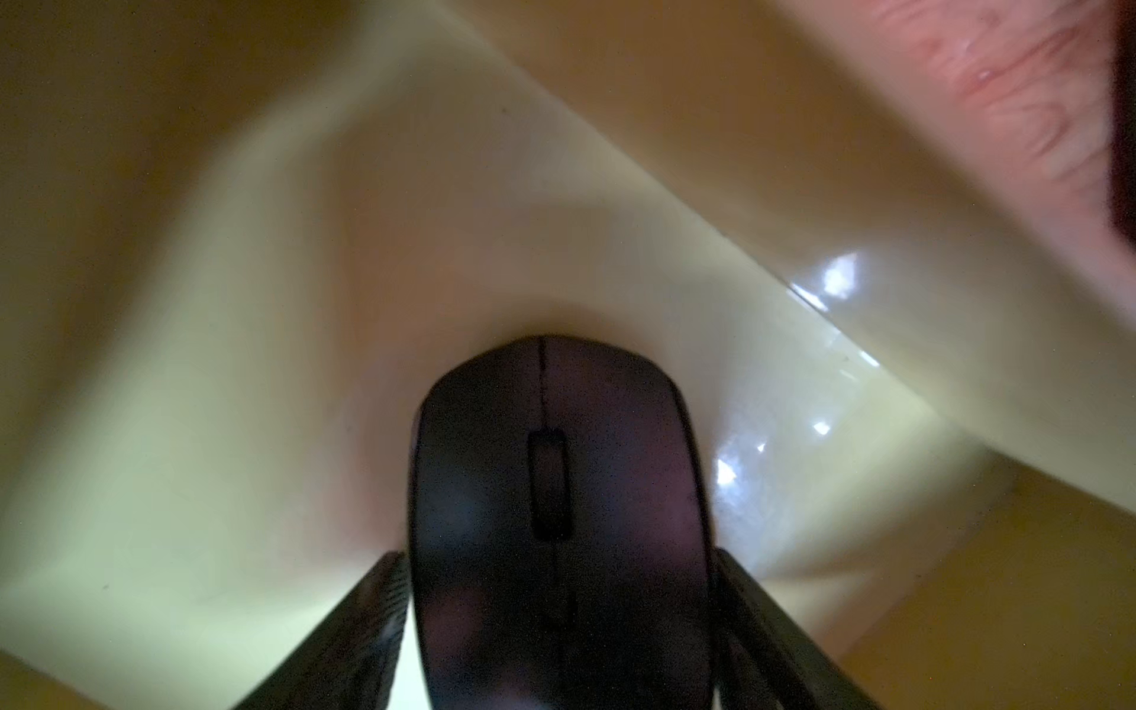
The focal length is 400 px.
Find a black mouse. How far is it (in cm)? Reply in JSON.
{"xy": [562, 560], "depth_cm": 7.7}
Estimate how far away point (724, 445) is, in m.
0.094
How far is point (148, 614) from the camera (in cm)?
10.9
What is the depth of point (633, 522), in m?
0.078
